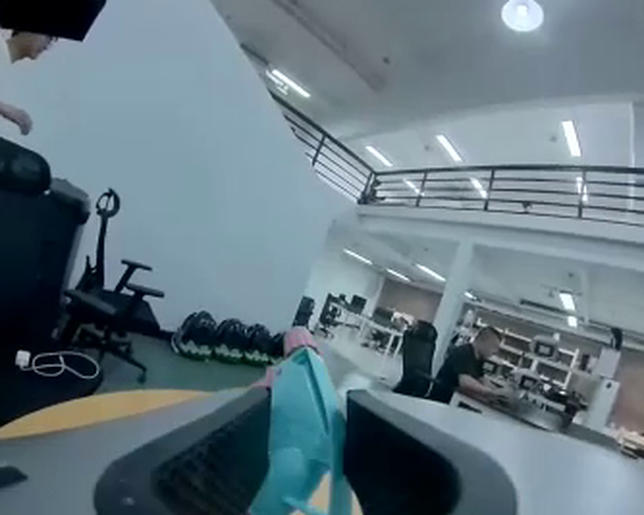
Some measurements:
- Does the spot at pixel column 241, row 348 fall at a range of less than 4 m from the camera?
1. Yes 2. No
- 1
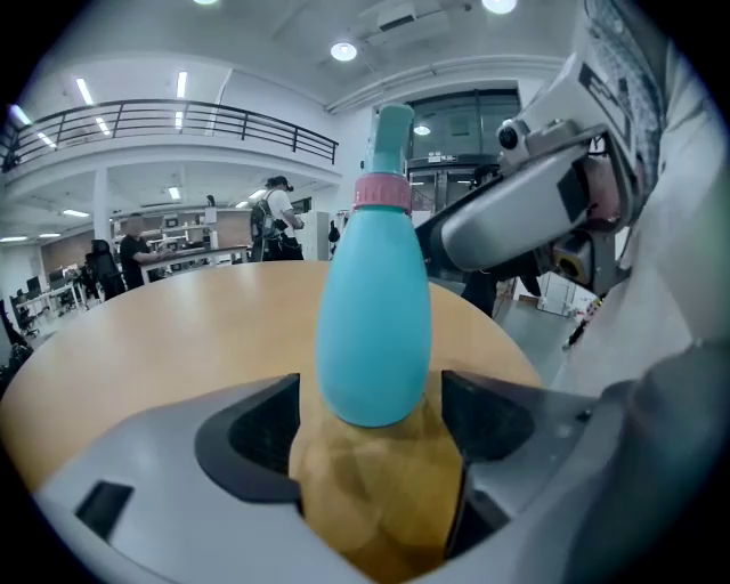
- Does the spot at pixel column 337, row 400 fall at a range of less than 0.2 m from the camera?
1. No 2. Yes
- 2
